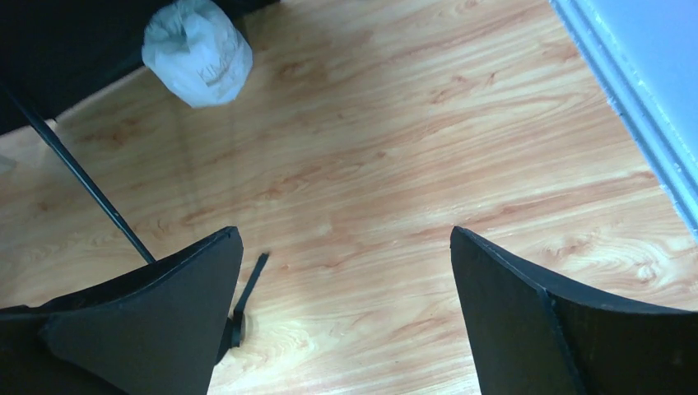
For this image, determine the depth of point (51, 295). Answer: Around 50.5 centimeters
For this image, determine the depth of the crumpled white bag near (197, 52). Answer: Around 45.2 centimeters
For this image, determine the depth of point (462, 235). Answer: Around 13.4 centimeters
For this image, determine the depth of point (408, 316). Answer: Around 37.2 centimeters
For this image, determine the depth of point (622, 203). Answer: Around 35.5 centimeters
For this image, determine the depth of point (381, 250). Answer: Around 40.3 centimeters
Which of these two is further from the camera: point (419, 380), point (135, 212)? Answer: Point (135, 212)
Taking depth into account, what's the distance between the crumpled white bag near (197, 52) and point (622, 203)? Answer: Around 52.0 centimeters
